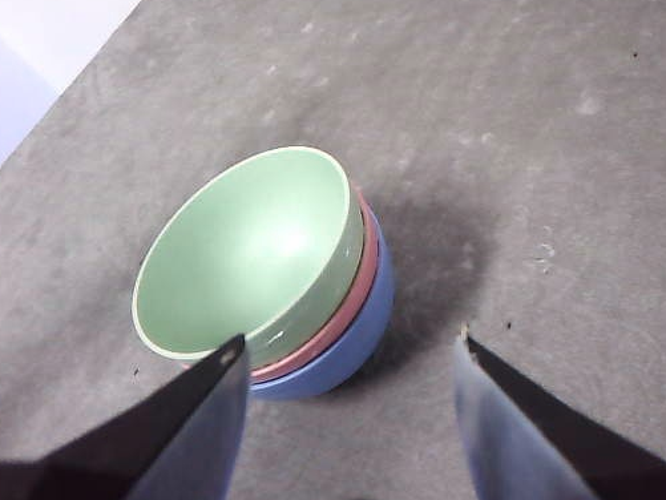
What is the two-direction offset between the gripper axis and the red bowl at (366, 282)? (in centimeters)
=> Right: 0.8 centimeters; down: 7.4 centimeters.
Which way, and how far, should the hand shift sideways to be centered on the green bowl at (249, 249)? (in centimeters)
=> Left: 7.3 centimeters.
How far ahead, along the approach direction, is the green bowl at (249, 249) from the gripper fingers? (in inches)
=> 10.9 inches.
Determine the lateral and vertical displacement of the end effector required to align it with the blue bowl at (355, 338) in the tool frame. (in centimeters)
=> Right: 0.2 centimeters; down: 10.6 centimeters.
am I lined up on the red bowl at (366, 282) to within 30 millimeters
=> No.
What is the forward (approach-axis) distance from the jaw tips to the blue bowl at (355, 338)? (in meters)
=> 0.179 meters.
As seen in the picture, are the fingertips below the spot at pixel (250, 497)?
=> No.
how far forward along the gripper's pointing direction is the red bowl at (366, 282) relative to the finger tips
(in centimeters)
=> 18.6 centimeters.
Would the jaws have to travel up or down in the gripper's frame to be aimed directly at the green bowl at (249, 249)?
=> Down.
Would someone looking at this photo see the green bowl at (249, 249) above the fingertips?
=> Yes.
